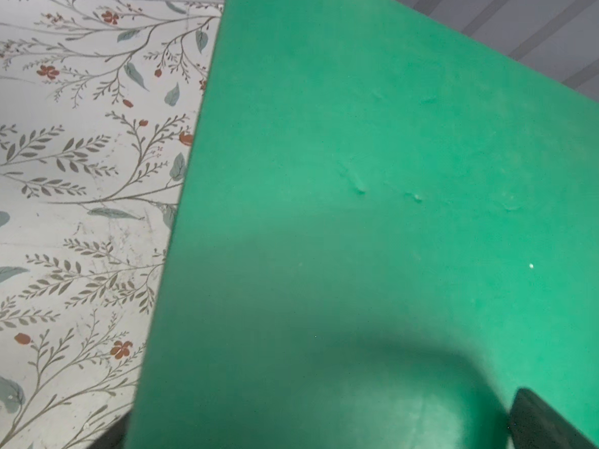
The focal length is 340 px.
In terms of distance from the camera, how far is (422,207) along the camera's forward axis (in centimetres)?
10.8

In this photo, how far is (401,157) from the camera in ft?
0.37

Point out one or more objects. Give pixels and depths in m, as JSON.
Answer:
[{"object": "green box", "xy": [379, 198], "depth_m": 0.103}]

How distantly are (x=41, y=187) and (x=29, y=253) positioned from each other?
52mm

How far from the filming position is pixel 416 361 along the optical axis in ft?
0.30

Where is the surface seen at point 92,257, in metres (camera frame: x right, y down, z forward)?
(-0.171, 0.026, 0.311)

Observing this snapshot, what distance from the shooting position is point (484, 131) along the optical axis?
132 millimetres

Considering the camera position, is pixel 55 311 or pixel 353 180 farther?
pixel 55 311

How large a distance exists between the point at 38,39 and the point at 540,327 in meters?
0.44

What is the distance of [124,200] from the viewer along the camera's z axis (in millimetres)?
335

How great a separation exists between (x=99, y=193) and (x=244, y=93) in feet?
0.91

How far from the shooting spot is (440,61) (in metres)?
0.14

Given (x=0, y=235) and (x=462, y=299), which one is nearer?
(x=462, y=299)

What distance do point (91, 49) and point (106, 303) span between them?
0.24m

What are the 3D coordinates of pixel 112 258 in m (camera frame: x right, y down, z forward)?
(-0.158, 0.027, 0.317)

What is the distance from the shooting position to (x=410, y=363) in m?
0.09

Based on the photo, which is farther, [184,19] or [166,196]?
[184,19]

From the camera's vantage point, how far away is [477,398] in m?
0.09
